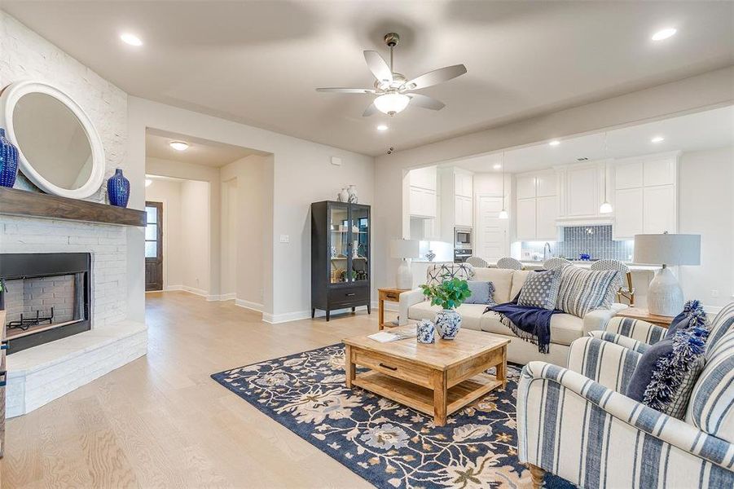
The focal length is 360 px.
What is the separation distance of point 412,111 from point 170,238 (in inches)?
281

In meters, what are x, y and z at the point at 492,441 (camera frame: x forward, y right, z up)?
(2.05, 0.71, -1.12)

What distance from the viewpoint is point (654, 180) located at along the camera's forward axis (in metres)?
6.41

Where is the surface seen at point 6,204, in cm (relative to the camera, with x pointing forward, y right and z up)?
(235, -234, 26)

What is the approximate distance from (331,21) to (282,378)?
9.10 feet

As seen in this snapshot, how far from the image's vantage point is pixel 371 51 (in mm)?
2312

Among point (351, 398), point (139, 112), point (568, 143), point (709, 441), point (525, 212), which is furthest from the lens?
point (525, 212)

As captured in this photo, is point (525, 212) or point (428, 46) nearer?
point (428, 46)

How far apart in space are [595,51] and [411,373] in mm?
2967

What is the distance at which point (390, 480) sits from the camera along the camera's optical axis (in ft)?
5.64

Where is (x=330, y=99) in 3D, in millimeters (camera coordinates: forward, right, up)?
(3959, -402, 1585)

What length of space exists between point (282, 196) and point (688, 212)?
22.6ft

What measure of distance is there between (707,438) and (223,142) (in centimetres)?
498

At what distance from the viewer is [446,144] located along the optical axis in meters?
5.56

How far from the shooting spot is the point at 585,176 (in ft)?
23.4

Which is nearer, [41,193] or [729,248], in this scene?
[41,193]

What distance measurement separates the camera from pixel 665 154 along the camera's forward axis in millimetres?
6273

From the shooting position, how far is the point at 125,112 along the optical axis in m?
3.85

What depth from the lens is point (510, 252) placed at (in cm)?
809

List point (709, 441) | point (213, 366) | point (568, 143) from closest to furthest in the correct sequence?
point (709, 441) < point (213, 366) < point (568, 143)

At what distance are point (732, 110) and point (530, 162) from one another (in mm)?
2990

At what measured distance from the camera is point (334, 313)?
5879 millimetres

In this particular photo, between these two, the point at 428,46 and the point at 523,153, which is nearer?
the point at 428,46
